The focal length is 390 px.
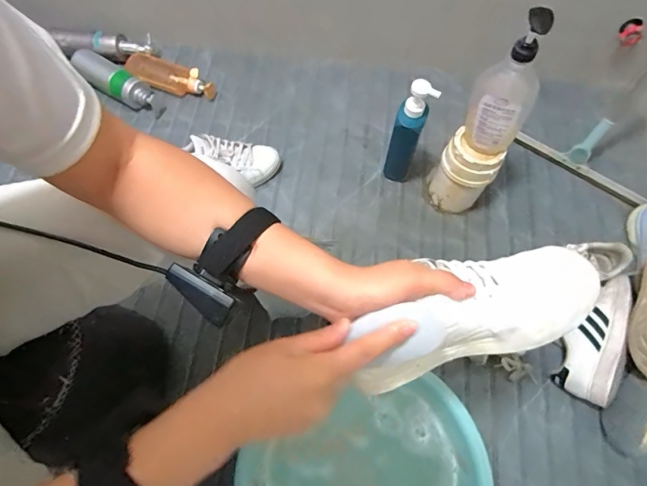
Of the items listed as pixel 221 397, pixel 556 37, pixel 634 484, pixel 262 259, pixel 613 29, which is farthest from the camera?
pixel 556 37

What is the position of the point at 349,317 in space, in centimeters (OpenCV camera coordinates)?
(2.1, 6.2, 32.5)

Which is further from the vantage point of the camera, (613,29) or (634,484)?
(613,29)

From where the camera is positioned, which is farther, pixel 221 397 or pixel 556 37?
pixel 556 37

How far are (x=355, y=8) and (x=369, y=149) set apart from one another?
388mm

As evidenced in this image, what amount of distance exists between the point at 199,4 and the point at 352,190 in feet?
2.486

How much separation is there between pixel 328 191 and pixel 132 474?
0.731m

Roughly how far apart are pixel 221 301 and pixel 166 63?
88.6cm

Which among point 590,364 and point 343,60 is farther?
point 343,60

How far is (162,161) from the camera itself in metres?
0.335

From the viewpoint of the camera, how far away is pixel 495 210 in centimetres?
87.5

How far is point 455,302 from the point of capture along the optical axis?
33.3cm

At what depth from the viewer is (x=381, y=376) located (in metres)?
0.374

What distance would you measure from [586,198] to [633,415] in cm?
45.3

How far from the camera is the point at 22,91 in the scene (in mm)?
248

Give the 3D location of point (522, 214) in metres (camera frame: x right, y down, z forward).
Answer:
(0.435, -0.061, 0.855)

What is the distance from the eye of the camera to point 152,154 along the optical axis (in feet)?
1.094

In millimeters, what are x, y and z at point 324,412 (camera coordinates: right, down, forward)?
(0, 127, 293)

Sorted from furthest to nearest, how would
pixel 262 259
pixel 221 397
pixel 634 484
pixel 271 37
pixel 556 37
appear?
pixel 271 37 > pixel 556 37 > pixel 634 484 > pixel 262 259 > pixel 221 397

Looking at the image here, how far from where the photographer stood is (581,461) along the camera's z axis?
28.08 inches

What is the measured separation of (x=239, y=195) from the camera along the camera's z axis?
35.0cm

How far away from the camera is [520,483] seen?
0.701 metres

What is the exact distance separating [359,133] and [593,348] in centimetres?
67.2
